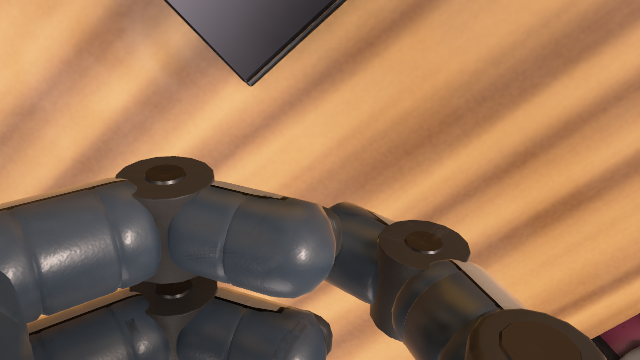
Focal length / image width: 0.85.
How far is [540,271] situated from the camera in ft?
1.105

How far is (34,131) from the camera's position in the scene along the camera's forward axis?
12.01 inches

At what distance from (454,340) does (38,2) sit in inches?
10.54

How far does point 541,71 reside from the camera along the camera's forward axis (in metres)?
0.280

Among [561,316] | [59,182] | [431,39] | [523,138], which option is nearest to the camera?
[431,39]

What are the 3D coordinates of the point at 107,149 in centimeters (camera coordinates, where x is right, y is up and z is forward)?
(-11.9, 1.7, 30.9)

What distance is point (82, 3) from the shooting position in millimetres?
272

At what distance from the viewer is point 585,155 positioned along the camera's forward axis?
0.300 m

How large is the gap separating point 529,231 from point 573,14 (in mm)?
125

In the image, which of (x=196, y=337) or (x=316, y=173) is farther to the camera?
(x=316, y=173)

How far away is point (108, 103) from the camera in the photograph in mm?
296

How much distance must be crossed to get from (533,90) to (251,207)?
0.240 metres

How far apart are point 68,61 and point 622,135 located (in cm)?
29.6

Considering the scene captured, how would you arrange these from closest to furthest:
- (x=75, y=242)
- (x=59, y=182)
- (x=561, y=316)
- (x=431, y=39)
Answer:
(x=75, y=242), (x=431, y=39), (x=59, y=182), (x=561, y=316)

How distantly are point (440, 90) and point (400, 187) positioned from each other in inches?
2.36

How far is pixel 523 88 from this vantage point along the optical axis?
284 mm

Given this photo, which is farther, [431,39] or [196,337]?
[431,39]

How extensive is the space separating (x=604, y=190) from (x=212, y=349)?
0.281 metres

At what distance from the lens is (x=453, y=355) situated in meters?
0.094

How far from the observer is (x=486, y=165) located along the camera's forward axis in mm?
305

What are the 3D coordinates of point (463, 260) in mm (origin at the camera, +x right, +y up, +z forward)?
(29, -16, 111)

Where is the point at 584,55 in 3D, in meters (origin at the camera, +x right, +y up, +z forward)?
(0.133, 0.062, 0.276)
